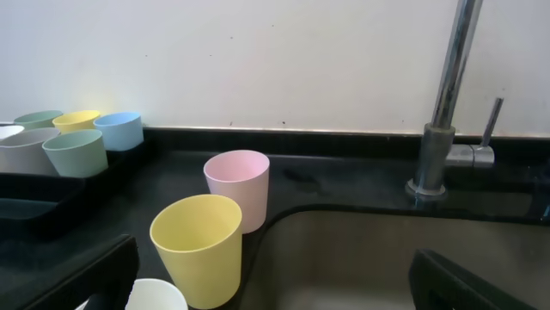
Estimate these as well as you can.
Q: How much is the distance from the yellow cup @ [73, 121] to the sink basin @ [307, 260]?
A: About 50.2 centimetres.
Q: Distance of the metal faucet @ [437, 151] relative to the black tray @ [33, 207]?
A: About 58.3 centimetres.
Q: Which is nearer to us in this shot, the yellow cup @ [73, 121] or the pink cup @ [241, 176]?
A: The pink cup.
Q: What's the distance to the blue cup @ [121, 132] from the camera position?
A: About 47.7 centimetres.
